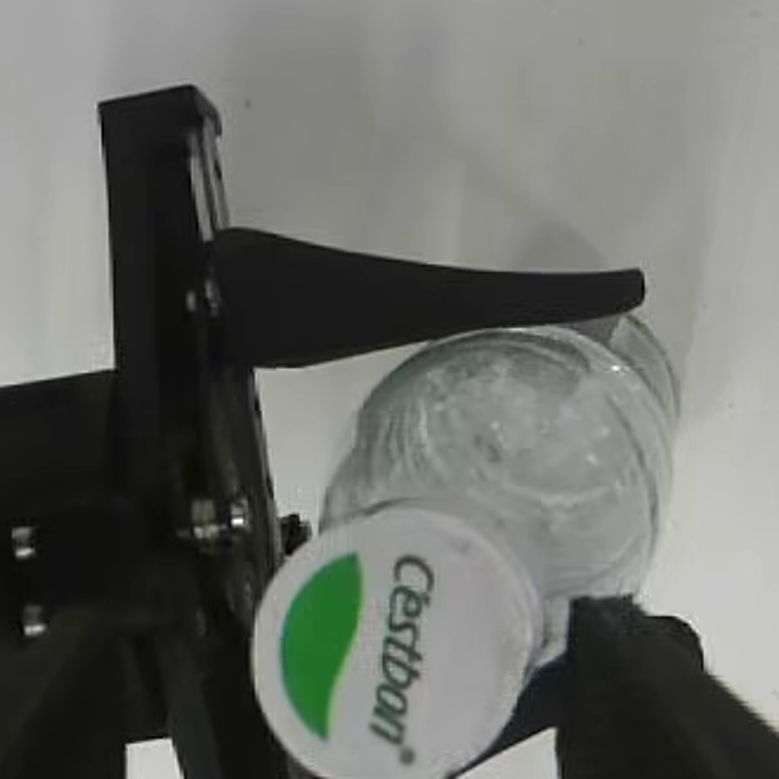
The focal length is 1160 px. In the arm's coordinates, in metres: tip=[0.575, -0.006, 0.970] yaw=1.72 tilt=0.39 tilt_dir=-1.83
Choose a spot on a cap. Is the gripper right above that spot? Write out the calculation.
Cap: pixel (388, 655)
Spot straight below the gripper: (391, 624)
Gap right in the picture ≈ -0.001 m
Gap up in the picture ≈ -0.004 m
Picture right, in the arm's axes = (cos(yaw), sin(yaw)) = (cos(1.72), sin(1.72)) = (-0.149, 0.989)
Picture up, in the arm's axes = (-sin(yaw), cos(yaw)) = (-0.989, -0.149)
Move = gap right × picture right + gap up × picture up = -0.001 × (-0.149, 0.989) + (-0.004) × (-0.989, -0.149) = (0.004, 0.000) m
Goal = tip + move = (0.575, -0.006) + (0.004, 0.000) = (0.579, -0.006) m
Length of the move = √(0.004² + 0.000²) = 0.004 m
Lined up (within 0.02 m)? 0.004 < 0.02, so yes
